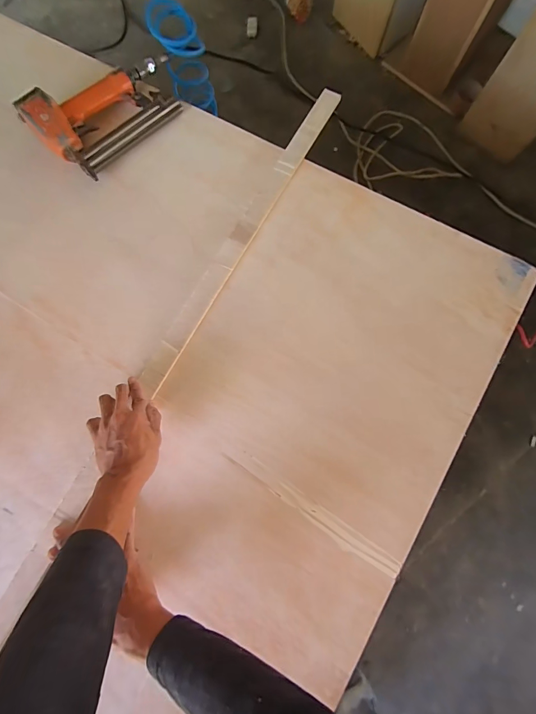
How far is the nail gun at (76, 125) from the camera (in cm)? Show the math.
Opposite edges: (40, 140), (182, 103)
True size ≈ 25.1 cm
Size in pixels = √((182 - 40)² + (140 - 103)²) = 147 px
Focal length ≈ 330 px
Distance = focal length × true size / size in pixels = 330 × 25.1 / 147 = 56.3 cm
